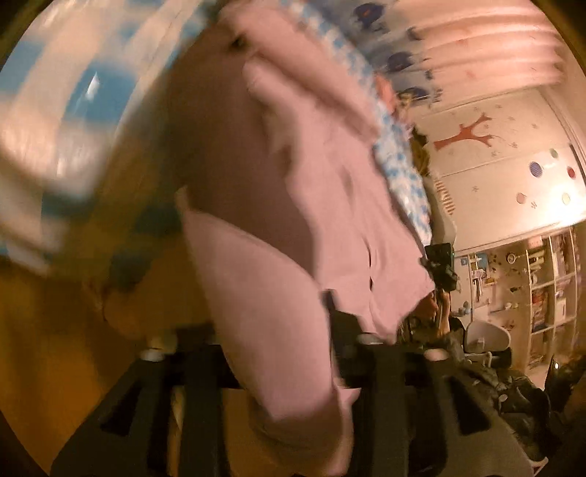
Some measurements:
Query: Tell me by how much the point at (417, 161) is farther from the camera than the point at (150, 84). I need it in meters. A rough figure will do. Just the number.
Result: 1.3
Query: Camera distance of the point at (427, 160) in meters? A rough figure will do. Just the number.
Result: 1.4
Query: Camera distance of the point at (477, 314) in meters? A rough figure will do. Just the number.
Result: 1.5
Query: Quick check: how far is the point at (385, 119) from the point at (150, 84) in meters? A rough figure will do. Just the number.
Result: 1.4
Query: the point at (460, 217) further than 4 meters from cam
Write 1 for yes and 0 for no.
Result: 0
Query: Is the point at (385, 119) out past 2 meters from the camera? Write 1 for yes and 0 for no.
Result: 0
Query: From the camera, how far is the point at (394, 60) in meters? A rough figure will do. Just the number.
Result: 1.0
